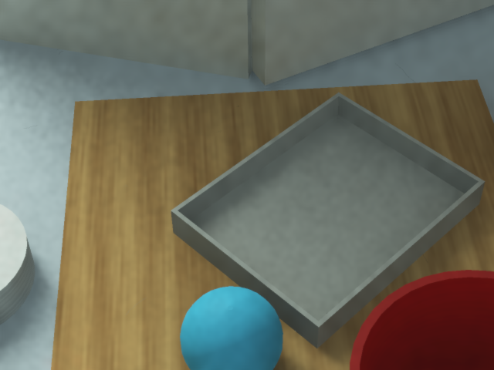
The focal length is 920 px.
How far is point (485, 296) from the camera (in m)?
0.30
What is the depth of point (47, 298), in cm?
39.4
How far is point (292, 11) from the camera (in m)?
0.46
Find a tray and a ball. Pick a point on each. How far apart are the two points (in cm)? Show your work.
Tray: pixel (326, 214), depth ≈ 42.0 cm
Ball: pixel (231, 331), depth ≈ 33.5 cm
Gap across the image ≈ 5.8 cm
Depth gap = 42.0 − 33.5 = 8.5 cm
Straight-line distance = √(gap across the image² + depth gap²) = √(5.8² + 8.5²) = 10.3 cm
